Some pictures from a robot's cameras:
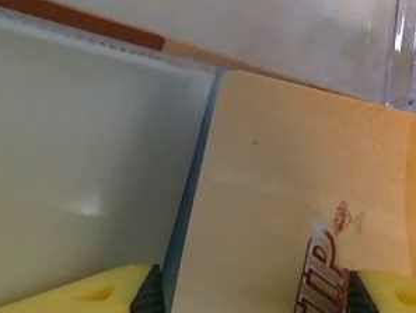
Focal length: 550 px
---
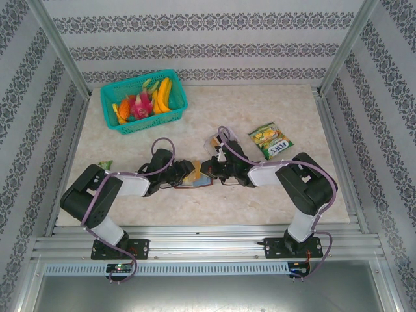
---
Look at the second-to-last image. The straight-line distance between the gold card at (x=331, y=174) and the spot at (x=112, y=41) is 4 centimeters.
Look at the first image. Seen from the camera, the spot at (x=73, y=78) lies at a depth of 9 centimeters.
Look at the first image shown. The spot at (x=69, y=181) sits 9 centimeters from the camera.
